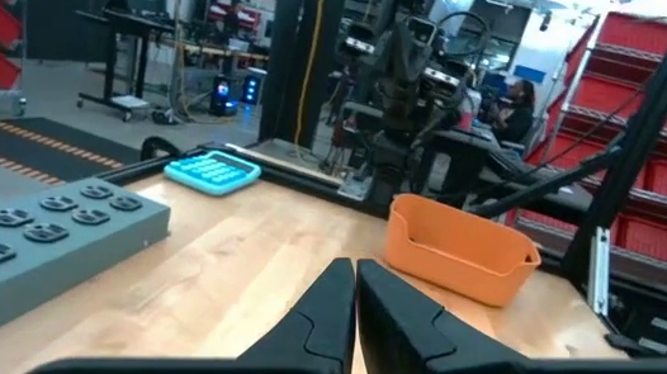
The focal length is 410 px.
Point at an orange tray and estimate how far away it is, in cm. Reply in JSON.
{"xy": [466, 240], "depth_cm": 63.7}
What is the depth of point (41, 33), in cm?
419.0
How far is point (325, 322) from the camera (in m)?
0.070
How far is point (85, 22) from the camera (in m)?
4.661
